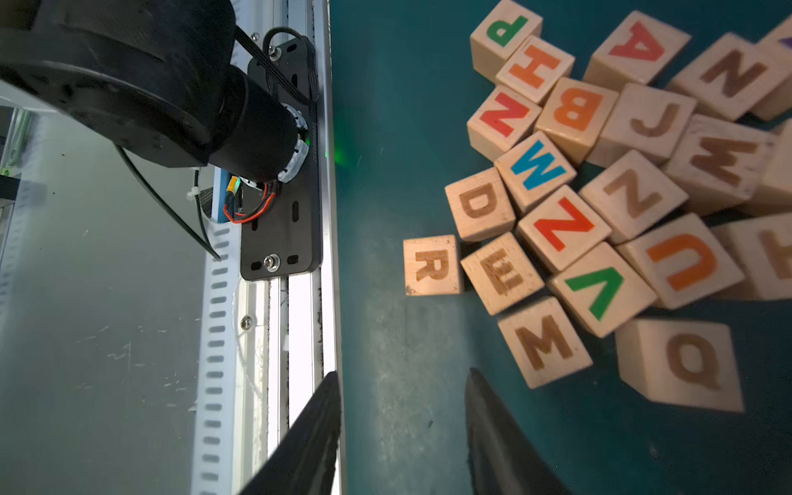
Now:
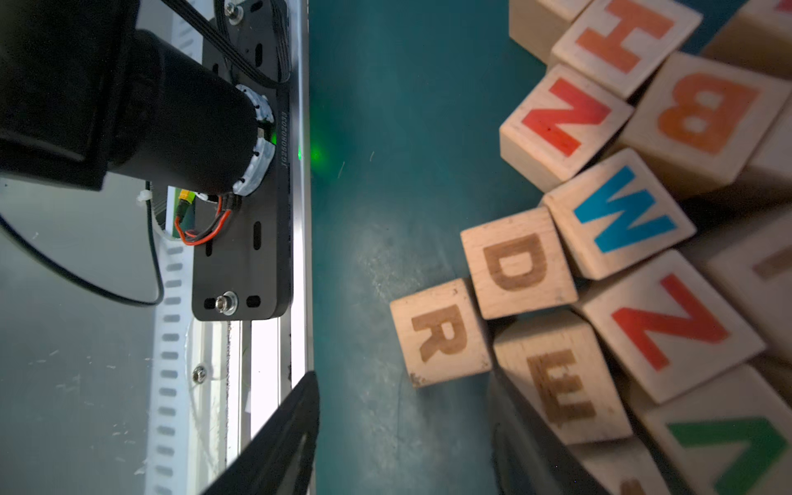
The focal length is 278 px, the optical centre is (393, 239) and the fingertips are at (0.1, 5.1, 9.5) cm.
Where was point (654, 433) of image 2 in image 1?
[558, 287]
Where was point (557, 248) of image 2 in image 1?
[502, 189]
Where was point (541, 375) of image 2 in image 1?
[489, 268]
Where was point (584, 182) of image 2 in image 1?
[516, 150]
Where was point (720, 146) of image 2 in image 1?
[585, 126]
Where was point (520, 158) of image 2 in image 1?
[480, 142]
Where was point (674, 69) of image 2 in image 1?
[561, 86]
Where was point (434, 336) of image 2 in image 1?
[428, 266]
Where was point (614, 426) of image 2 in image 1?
[535, 283]
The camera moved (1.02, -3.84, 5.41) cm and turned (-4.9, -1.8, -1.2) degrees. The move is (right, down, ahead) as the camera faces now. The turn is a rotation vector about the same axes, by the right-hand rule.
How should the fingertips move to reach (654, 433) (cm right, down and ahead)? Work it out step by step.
Same point in image 1: (558, 287)
Lens distortion: small
With the camera's turn undone = (558, 287) rotated by (4.9, 1.8, 1.2) degrees = (567, 267)
Shift in y = 267 − 433 = -166 px
Pixels from centre = 267 − 239 = 28 px
Depth = (focal length × move down − pixels from centre × move ahead) ÷ shift = (278 × (-3.84) − 28 × 5.41) ÷ (-166) = (-1067.52 − 151.48) ÷ (-166) = -1219 ÷ (-166) = 7.3 cm
Right of the camera ≈ 6.9 cm
Down from the camera ≈ 4.8 cm
Offset = (right, down, depth) − fingertips = (6.9, 4.8, 7.3) − (0.1, 5.1, 9.5) = (6.8, -0.3, -2.2) cm
Between the fingers? no
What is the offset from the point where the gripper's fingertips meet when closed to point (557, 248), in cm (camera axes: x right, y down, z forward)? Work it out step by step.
Same point in image 1: (502, 189)
Lens distortion: small
With the camera's turn undone = (502, 189) rotated by (4.9, 1.8, 1.2) degrees = (516, 166)
Shift in y = 166 − 248 = -82 px
Pixels from centre = 166 − 239 = -73 px
Depth = (focal length × move down − pixels from centre × move ahead) ÷ shift = (278 × (-3.84) − (-73) × 5.41) ÷ (-82) = (-1067.52 − (-394.93)) ÷ (-82) = -672.59 ÷ (-82) = 8.2 cm
Right of the camera = (x − centre x) × depth ÷ focal length = (557 − 393) × 8.2 ÷ 278 = 4.8 cm
Down from the camera = (y − centre y) × depth ÷ focal length = (248 − 239) × 8.2 ÷ 278 = 0.3 cm
Offset = (right, down, depth) − fingertips = (4.8, 0.3, 8.2) − (0.1, 5.1, 9.5) = (4.7, -4.8, -1.3) cm
Between the fingers? no
